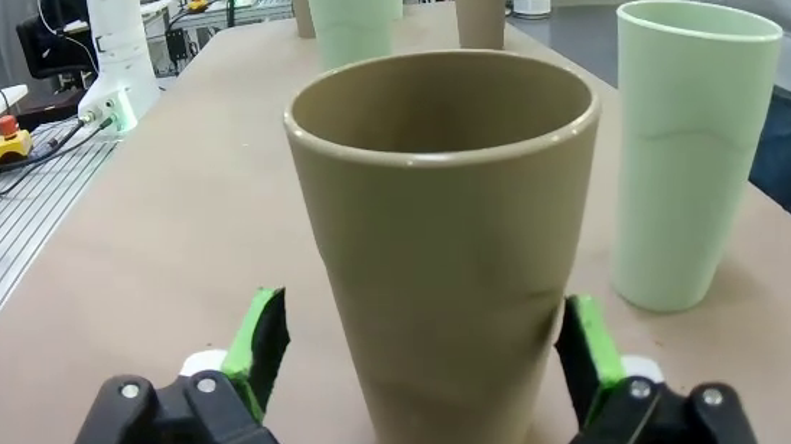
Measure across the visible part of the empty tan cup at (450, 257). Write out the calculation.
Real span ≈ 7.0 cm
Opposite edges: (321, 255), (574, 259)
Span in the image = √((574 − 321)² + (259 − 255)²) = 253 px
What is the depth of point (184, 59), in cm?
244.2
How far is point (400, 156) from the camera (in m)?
0.108
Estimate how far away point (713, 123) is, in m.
0.200
